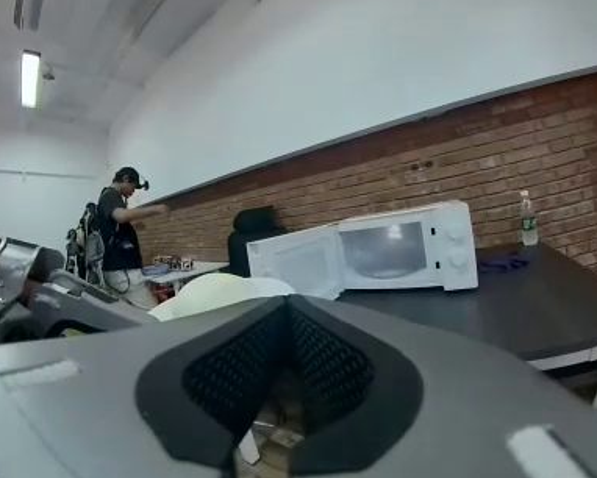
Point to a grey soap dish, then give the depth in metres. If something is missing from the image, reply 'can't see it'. can't see it
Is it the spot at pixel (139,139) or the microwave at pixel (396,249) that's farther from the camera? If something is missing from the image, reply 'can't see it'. the spot at pixel (139,139)
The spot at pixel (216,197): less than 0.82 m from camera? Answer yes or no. no
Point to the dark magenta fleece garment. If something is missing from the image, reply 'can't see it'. can't see it
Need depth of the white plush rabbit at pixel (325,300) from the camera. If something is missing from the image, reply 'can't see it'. can't see it
